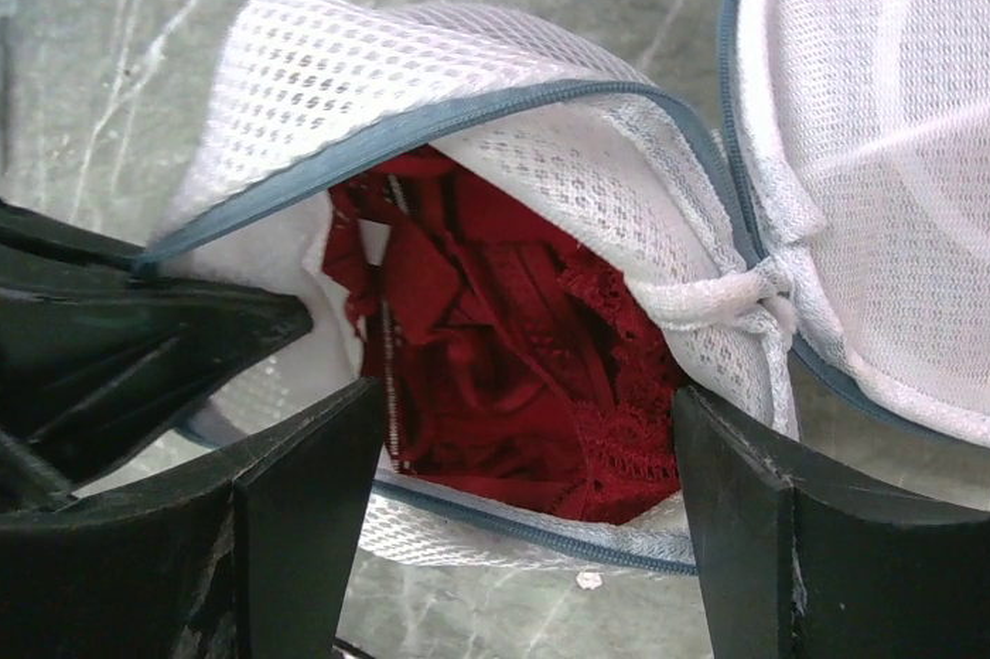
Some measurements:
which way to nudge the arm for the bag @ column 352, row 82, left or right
Left.
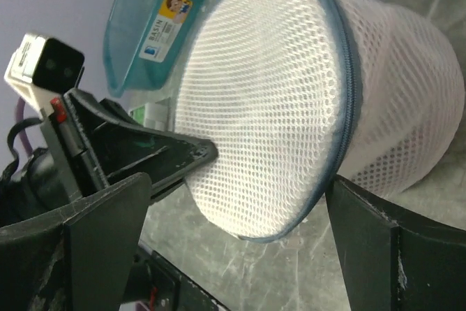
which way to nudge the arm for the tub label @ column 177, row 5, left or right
Left.
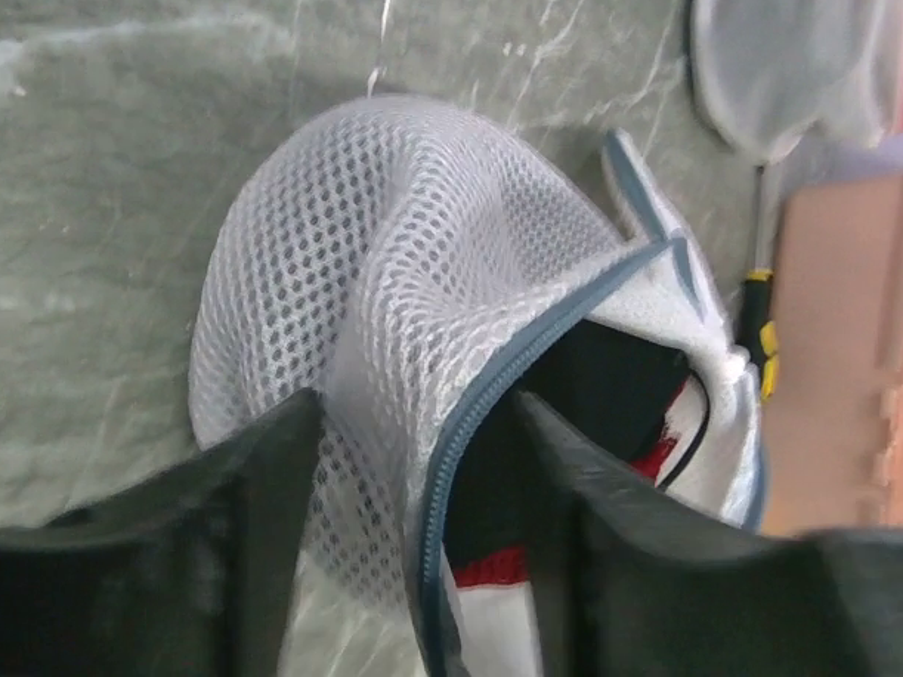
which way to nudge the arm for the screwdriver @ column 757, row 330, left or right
Right.
